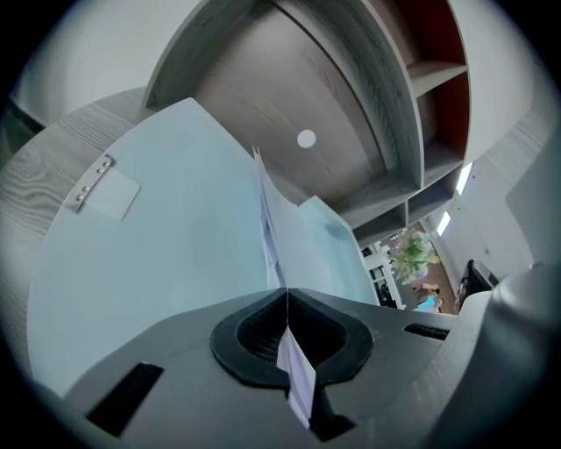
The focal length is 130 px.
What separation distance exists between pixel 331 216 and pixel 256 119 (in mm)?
314

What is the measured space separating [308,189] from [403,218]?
0.46 meters

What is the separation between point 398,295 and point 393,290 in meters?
0.12

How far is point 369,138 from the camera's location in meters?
0.31

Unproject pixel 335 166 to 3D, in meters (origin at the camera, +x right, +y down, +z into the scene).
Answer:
(0.161, -0.189, 0.388)

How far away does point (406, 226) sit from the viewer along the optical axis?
499 millimetres

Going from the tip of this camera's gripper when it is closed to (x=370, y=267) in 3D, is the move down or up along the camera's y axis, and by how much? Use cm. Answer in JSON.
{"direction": "down", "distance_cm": 14.1}

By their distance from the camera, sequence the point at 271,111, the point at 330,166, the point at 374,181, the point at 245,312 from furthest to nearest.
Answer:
the point at 374,181 > the point at 330,166 > the point at 271,111 > the point at 245,312

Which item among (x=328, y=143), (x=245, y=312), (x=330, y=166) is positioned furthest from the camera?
(x=330, y=166)

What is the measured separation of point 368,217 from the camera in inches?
16.65

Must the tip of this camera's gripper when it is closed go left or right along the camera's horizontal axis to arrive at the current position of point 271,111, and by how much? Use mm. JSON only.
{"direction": "left", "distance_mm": 40}

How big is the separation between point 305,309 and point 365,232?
69.8cm

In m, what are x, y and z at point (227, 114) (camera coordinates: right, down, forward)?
(-0.135, -0.262, 0.244)

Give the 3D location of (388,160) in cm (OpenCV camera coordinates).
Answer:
(35.1, -22.0, 35.3)

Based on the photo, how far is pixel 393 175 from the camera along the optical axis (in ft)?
1.28

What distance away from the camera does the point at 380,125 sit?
0.866ft

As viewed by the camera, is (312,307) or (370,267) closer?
(312,307)

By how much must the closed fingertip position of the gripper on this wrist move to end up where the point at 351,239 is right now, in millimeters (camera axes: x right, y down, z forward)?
(198, -7, 275)

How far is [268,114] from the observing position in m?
0.26

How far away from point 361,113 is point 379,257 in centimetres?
54.8

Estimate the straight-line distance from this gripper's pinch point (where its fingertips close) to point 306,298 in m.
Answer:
0.02

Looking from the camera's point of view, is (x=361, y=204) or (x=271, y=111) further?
(x=361, y=204)

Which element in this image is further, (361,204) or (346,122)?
(361,204)

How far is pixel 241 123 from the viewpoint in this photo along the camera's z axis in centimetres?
26.7

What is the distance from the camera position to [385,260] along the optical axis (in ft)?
1.60

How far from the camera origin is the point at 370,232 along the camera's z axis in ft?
2.05

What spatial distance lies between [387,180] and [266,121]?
453 mm
